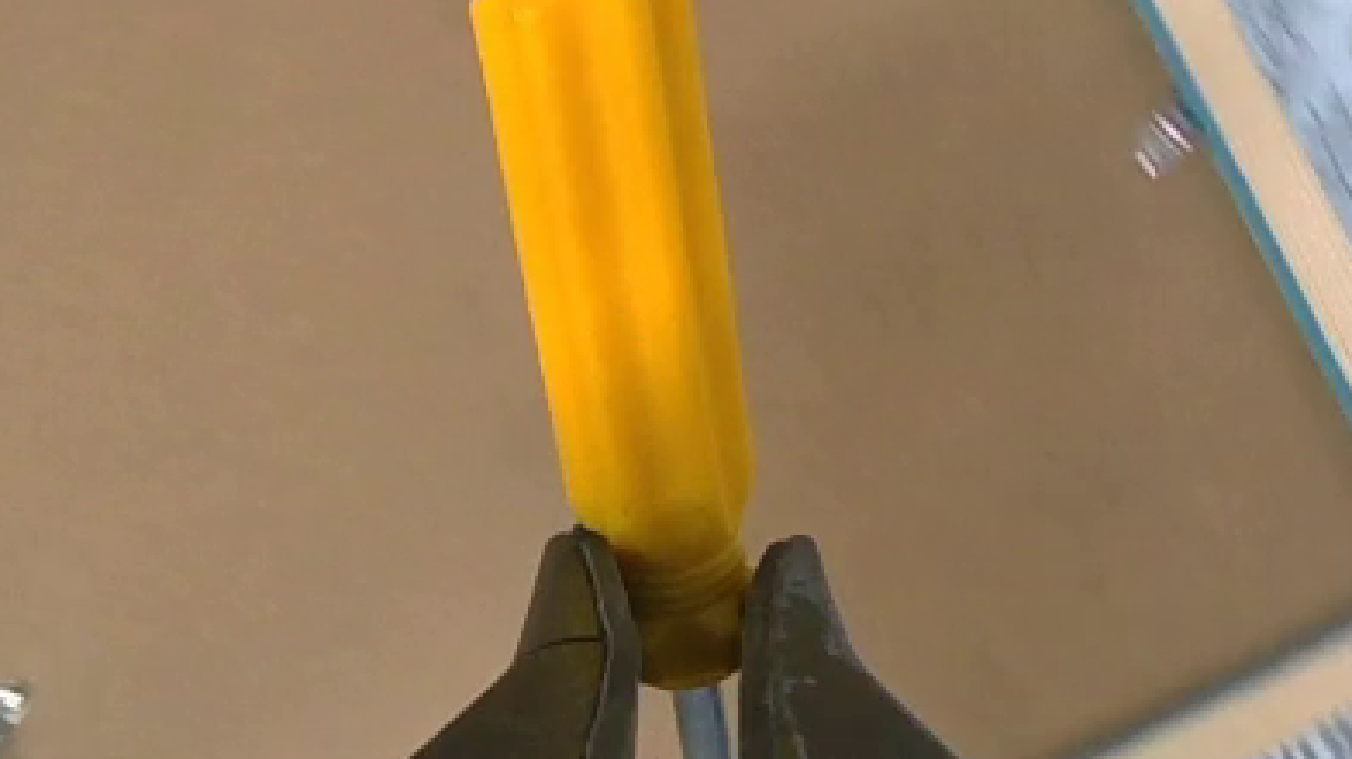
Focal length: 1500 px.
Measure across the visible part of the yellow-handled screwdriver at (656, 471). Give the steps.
True span ≈ 1.6 cm
Edges: (566, 489), (749, 454)
Span in the image = √((749 − 566)² + (489 − 454)²) = 186 px
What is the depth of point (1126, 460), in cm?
33.0
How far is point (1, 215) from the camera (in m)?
0.33
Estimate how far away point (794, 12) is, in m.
0.34
